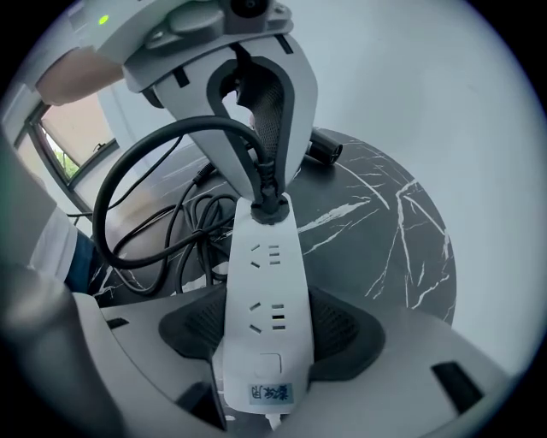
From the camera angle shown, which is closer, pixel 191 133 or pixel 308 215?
pixel 191 133

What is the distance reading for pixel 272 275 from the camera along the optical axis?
0.09 meters

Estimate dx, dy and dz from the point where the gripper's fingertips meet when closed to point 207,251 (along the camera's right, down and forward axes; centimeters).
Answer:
(-5.8, -2.1, 1.4)

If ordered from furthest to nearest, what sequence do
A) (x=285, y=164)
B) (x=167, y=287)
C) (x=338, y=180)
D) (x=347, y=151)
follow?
(x=347, y=151) > (x=338, y=180) > (x=167, y=287) > (x=285, y=164)

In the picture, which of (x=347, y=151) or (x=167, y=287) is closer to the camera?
(x=167, y=287)

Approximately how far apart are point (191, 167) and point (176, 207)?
156 mm

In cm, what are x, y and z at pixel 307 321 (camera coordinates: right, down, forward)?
(2.2, 6.2, 6.6)

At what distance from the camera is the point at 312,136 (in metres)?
0.20

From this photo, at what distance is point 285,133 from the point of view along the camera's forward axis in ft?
0.23

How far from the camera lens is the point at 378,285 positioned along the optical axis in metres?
0.09

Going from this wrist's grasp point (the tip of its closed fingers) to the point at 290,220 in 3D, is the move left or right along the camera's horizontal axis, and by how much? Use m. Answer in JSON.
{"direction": "right", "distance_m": 0.022}

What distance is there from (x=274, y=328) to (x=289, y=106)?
13.5 centimetres

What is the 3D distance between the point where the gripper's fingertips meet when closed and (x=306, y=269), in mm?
39

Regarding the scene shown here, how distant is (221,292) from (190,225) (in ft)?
0.35

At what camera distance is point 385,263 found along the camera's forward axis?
0.345ft

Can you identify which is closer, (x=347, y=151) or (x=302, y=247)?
(x=302, y=247)

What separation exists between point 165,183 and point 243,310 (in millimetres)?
309

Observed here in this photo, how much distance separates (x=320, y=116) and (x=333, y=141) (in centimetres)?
35.9

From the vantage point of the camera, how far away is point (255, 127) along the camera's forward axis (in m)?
0.09

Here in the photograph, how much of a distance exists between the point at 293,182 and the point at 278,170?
0.389ft

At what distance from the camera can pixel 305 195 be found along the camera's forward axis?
6.79 inches

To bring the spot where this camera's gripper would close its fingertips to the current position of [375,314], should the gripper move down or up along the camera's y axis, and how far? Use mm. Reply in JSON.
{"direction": "down", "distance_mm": 28}

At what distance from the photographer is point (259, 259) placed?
95mm

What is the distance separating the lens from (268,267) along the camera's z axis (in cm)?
9.2

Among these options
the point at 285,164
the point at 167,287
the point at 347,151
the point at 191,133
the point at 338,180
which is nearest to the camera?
the point at 191,133

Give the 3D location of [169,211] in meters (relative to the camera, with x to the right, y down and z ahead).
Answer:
(-0.165, -0.014, 0.176)

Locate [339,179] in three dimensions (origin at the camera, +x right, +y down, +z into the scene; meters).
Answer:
(0.113, -0.068, 0.194)
